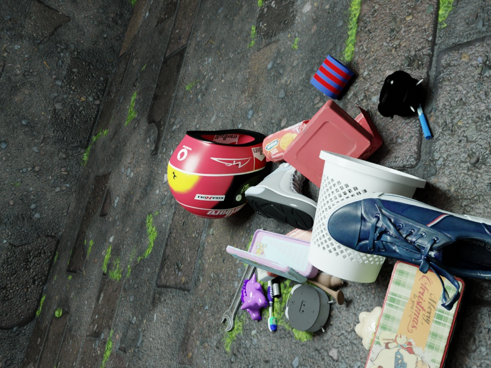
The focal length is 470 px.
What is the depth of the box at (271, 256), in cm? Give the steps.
Endpoints: (227, 245), (315, 275)
Physical size ≈ 19.7 cm
Size in the image = sqrt((315 - 227)^2 + (275 - 245)^2) = 93 px
Depth = focal length * physical size / size in the image = 470 * 19.7 / 93 = 99.6 cm
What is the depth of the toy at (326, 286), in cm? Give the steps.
Endpoints: (309, 279), (342, 304)
Physical size ≈ 8.4 cm
Size in the image = sqrt((342 - 309)^2 + (304 - 279)^2) = 41 px
Depth = focal length * physical size / size in the image = 470 * 8.4 / 41 = 96.3 cm
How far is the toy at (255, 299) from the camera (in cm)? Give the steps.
Endpoints: (254, 273), (252, 319)
Physical size ≈ 10.8 cm
Size in the image = sqrt((254 - 252)^2 + (319 - 273)^2) = 46 px
Depth = focal length * physical size / size in the image = 470 * 10.8 / 46 = 110.3 cm
